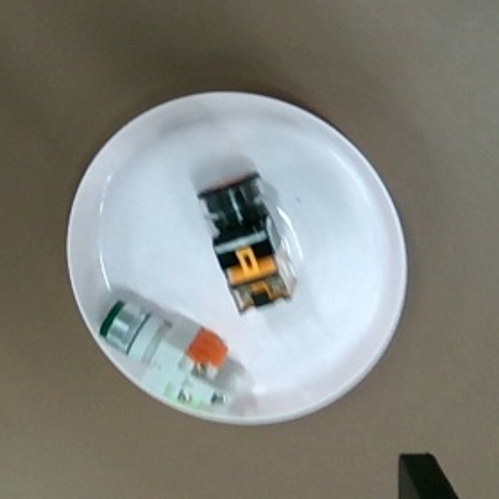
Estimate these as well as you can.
Q: I need the width of the plate at (x=304, y=347). Roughly is fine.
A: 19 cm
